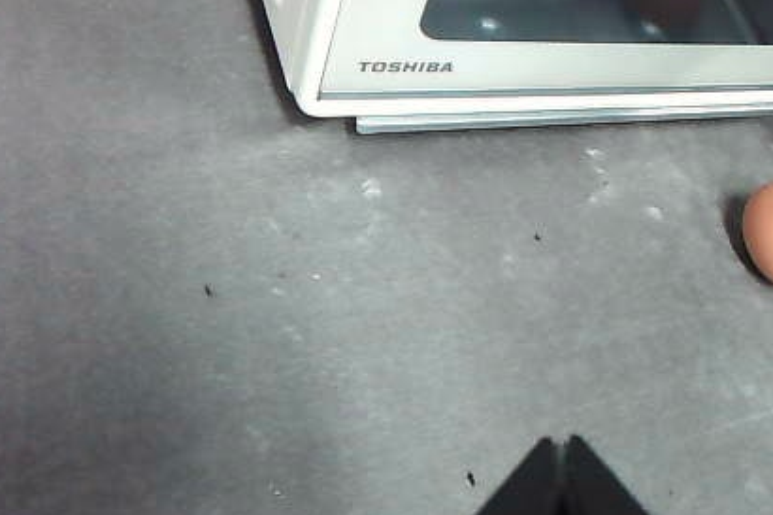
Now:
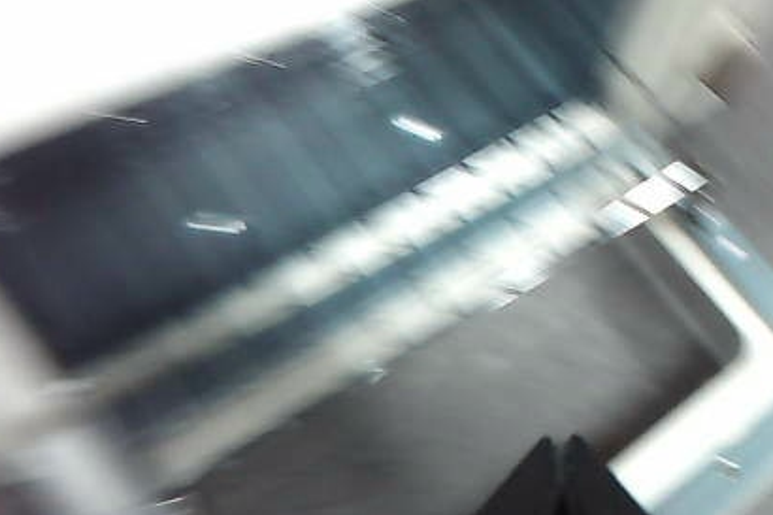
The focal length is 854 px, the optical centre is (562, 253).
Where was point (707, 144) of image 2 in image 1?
out of view
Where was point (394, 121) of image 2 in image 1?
hidden
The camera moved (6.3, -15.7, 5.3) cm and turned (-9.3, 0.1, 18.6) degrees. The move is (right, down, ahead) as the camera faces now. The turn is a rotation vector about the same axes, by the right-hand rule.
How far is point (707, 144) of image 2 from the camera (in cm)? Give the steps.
In image 1: out of view, so can't triangulate
Estimated depth ≈ 48.1 cm
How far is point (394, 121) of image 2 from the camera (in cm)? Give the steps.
In image 1: hidden, so can't triangulate
Estimated depth ≈ 41.1 cm
